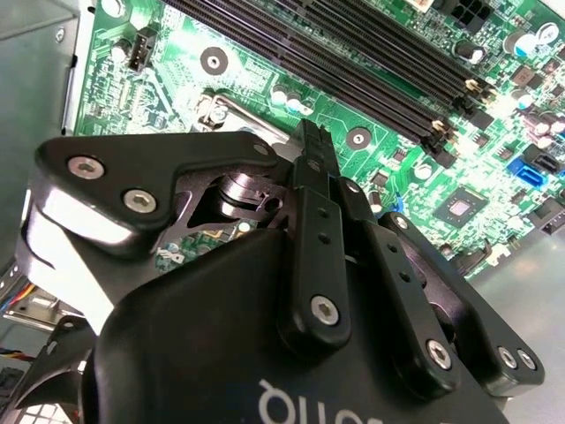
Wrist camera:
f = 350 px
Guess how far the spot at (357, 397) is from the lens. (Unit: mm) Return JSON.
Answer: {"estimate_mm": 64}
Between the spot at (146, 173) and the spot at (351, 76), what's closest to the camera? Return JSON.
Answer: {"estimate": "spot at (146, 173)"}
The spot at (363, 47) is it farther from camera than the spot at (237, 143)? Return JSON.
Answer: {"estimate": true}
How far away from the viewer does the spot at (501, 170) sit in mm? Return JSON.
Answer: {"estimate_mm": 176}
In three-dimensional space, how far apart are the spot at (351, 76) and the spot at (237, 143) in mm? Return JSON.
Answer: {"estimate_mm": 64}
Calculate the distance from the spot at (501, 170) to the spot at (344, 405). (Unit: mm) Return JSON.
Answer: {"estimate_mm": 162}
How far is the spot at (344, 405) from where the picture was taken in mm? Return JSON.
Answer: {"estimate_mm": 62}
